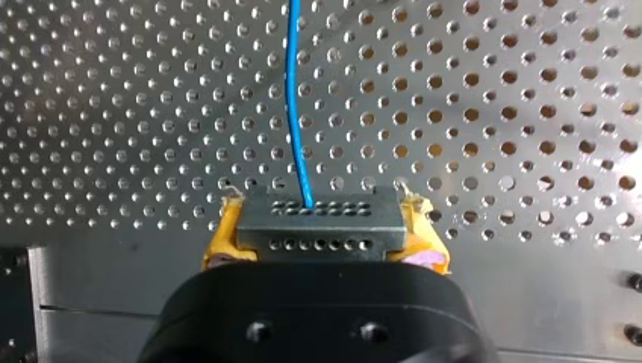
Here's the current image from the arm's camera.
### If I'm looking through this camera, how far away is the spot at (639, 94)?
Approx. 23.9 centimeters.

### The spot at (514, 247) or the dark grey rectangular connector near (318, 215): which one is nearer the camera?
The dark grey rectangular connector near (318, 215).

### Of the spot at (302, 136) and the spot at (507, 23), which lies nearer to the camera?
The spot at (507, 23).

